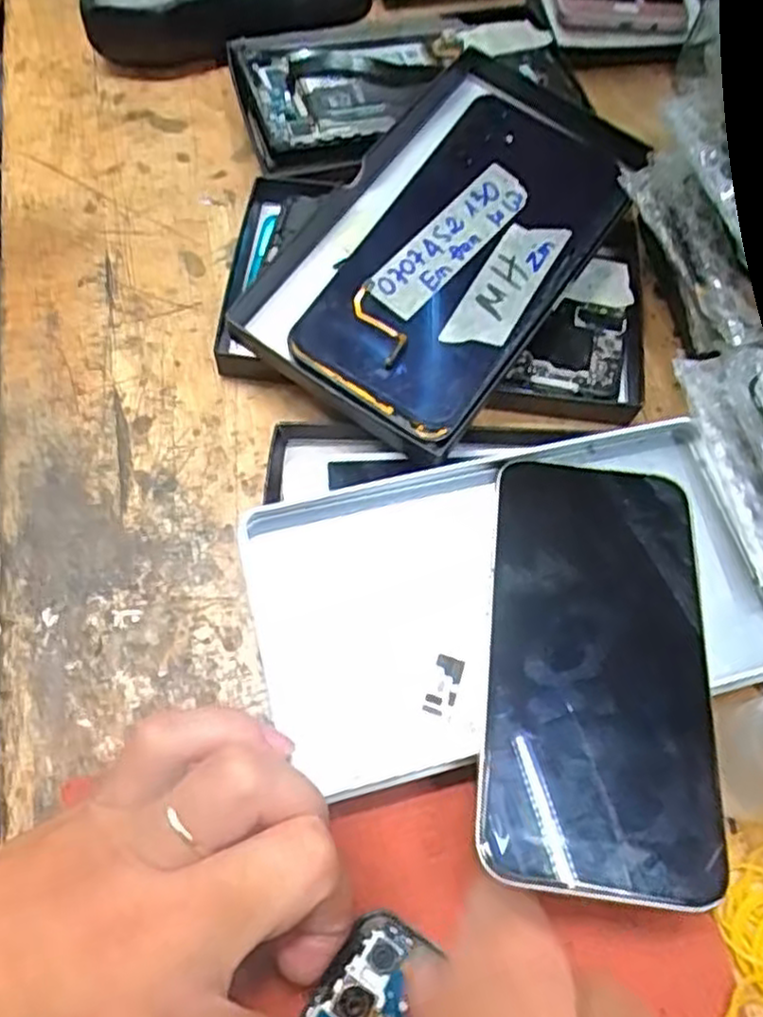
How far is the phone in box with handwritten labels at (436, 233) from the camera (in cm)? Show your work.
Edge pixels: (553, 95), (325, 405)
Physical size parallel to the image plane ≈ 15.8 cm
Apparent size = √((553 - 325)² + (405 - 95)²) = 385 px
Focal length ≈ 750 px
Depth = focal length · physical size / apparent size = 750 · 15.8 / 385 = 30.8 cm
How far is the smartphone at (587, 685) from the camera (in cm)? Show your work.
Edge pixels: (601, 470), (601, 899)
Physical size parallel to the image plane ≈ 13.8 cm
Apparent size = 899 - 470 = 429 px
Depth = focal length · physical size / apparent size = 750 · 13.8 / 429 = 24.1 cm
